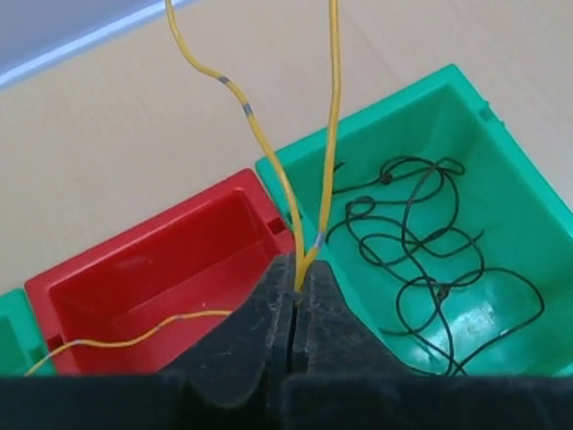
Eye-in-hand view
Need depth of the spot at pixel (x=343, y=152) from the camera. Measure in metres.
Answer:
Somewhere near 0.306 metres.
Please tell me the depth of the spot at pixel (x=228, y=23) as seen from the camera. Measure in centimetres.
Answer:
The depth is 42.0 centimetres.
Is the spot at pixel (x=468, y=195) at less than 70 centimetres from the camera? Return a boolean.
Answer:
True
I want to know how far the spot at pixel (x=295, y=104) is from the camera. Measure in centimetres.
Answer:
Estimated at 39.2 centimetres.
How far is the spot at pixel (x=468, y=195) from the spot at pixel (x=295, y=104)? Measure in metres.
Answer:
Somewhere around 0.130 metres.
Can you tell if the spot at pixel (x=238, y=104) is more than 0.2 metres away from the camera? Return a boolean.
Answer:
True
